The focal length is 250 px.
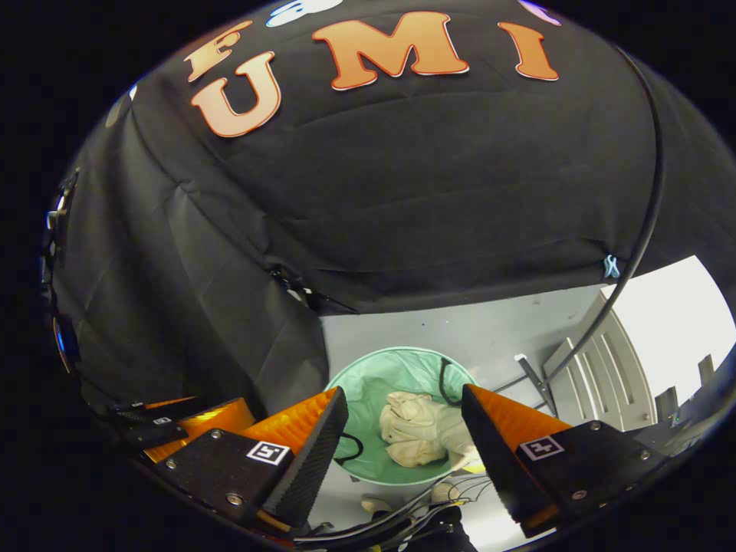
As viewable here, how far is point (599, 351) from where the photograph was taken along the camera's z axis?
373 mm

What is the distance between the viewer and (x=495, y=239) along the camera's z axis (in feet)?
2.850

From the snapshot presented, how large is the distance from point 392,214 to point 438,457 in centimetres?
90.0

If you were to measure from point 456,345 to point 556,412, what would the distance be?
23.70 inches

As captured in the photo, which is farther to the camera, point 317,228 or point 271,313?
point 271,313

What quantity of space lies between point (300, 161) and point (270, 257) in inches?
21.00

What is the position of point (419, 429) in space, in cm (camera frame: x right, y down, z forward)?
(12.9, 48.6, 54.3)

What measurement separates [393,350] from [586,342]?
20.45 inches

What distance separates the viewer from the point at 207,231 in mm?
801

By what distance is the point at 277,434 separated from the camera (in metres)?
0.085

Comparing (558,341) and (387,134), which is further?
(558,341)

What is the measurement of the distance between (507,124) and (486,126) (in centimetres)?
7.6

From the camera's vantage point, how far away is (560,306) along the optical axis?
983 mm

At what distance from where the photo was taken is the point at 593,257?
34.19 inches

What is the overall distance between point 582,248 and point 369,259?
1047 millimetres

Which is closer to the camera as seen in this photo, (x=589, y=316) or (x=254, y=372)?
(x=589, y=316)

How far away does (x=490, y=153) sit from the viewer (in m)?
0.604

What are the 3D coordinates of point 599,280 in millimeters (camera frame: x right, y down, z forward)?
(1331, 22, 941)

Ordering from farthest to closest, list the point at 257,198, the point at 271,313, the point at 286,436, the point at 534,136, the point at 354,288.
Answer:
the point at 354,288, the point at 271,313, the point at 257,198, the point at 534,136, the point at 286,436

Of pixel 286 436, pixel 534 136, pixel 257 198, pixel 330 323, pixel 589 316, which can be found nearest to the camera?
pixel 286 436

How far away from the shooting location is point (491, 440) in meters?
0.076

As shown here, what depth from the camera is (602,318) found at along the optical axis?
1.116ft

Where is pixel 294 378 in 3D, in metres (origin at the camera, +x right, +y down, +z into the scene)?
(-0.371, 0.551, 1.047)
